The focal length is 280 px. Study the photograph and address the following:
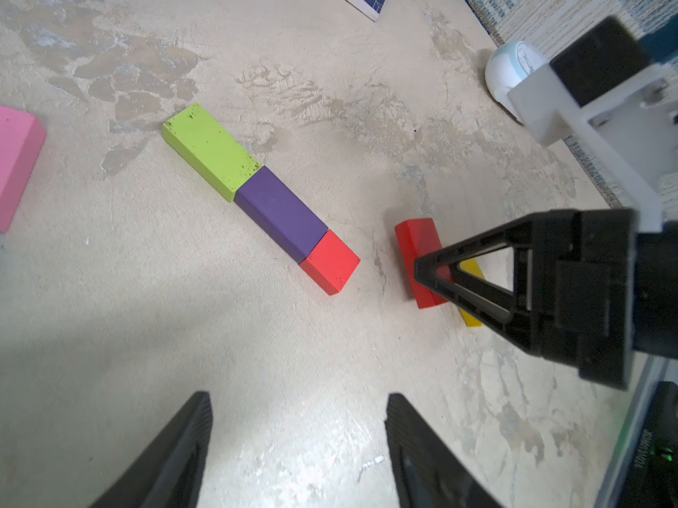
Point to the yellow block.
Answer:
[470, 321]

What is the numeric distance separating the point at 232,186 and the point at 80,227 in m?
0.086

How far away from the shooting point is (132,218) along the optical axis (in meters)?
0.154

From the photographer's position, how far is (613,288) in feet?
0.429

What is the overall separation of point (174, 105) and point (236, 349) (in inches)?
6.53

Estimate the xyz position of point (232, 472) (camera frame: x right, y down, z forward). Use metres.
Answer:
(-0.055, 0.105, 0.142)

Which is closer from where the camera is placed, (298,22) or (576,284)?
(576,284)

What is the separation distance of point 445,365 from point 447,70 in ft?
1.139

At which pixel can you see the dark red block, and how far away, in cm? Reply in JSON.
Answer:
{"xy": [414, 246], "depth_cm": 22.2}

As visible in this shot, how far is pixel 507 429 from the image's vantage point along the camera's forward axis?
0.794ft

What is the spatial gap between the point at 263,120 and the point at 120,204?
0.121m

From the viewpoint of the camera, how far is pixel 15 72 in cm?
14.5

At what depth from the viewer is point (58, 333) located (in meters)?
0.122

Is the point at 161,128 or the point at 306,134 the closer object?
the point at 161,128

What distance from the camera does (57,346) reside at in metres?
0.120

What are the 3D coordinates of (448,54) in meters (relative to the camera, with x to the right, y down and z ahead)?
(0.146, -0.254, 0.401)

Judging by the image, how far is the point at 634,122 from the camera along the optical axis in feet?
0.481

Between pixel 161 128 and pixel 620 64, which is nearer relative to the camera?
pixel 620 64

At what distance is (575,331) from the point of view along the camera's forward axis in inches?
5.37
